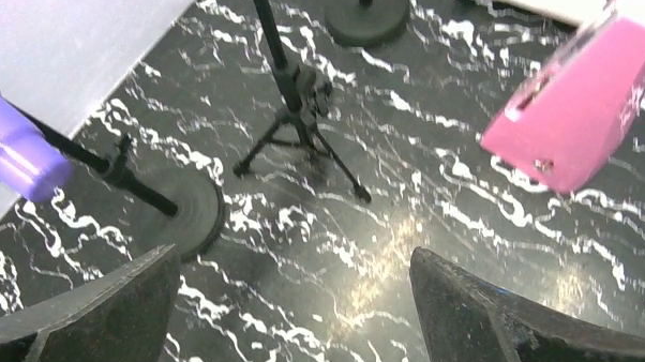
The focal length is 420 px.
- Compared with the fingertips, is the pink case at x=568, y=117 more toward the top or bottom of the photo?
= top
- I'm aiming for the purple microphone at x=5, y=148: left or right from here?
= left
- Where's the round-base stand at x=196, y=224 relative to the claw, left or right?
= left
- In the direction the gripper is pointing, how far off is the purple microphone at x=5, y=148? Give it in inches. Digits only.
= 2.0
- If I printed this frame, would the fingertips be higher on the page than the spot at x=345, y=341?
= yes
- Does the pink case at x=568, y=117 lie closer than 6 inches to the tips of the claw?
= no
